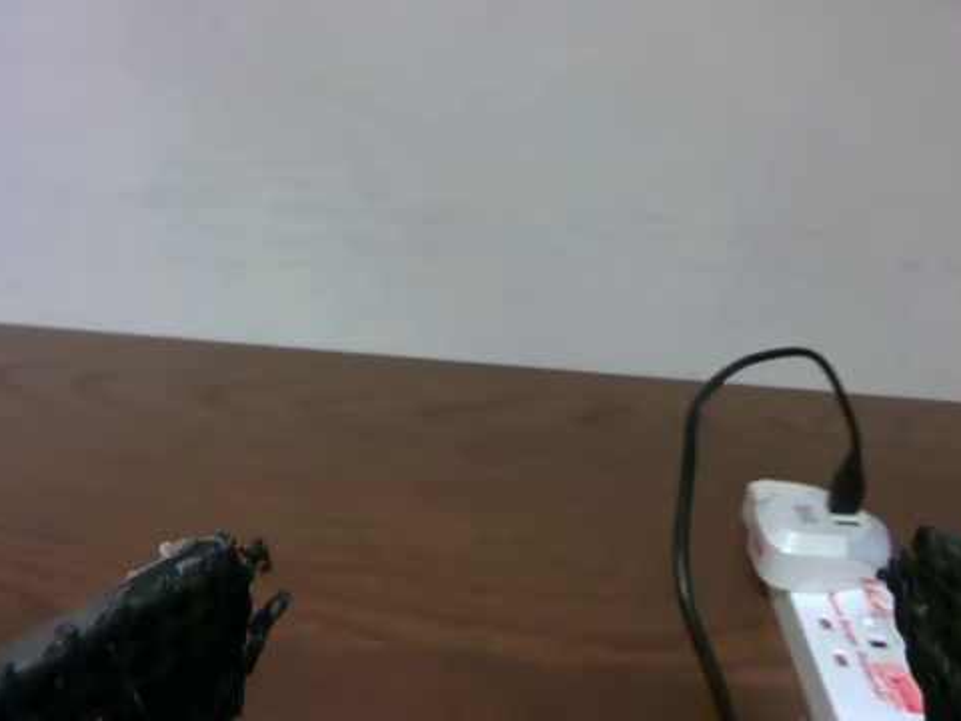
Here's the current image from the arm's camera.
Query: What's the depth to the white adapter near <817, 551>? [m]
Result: Approximately 0.336 m
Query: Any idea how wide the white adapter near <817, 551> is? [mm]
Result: Approximately 72 mm
